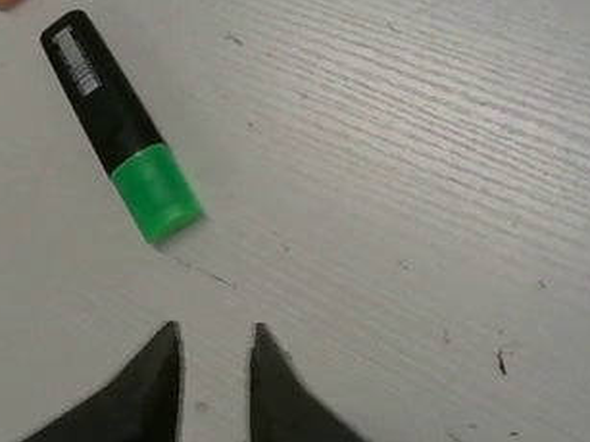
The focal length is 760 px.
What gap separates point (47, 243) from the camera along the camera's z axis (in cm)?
31.9

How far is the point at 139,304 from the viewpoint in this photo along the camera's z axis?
0.31m

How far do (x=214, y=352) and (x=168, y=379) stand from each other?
0.602 ft

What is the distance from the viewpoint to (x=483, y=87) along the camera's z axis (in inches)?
11.31

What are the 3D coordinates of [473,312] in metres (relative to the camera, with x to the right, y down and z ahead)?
(0.065, 0.034, 0.279)

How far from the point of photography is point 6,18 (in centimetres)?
33.5

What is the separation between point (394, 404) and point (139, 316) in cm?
10.9

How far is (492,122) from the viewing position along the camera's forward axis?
28.5 cm

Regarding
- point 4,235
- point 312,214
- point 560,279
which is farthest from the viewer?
point 4,235

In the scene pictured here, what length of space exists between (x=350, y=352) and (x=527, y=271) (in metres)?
0.07

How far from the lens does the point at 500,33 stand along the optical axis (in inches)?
11.34

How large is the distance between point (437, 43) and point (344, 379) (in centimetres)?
13.3

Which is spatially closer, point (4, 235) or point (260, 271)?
point (260, 271)

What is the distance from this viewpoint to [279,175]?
0.30 m

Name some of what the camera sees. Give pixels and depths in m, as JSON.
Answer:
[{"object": "green highlighter", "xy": [122, 129], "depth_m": 0.301}]

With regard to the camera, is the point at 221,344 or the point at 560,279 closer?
the point at 560,279

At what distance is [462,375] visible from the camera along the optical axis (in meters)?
0.28

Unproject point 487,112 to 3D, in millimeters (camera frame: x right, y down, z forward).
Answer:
(71, -40, 286)
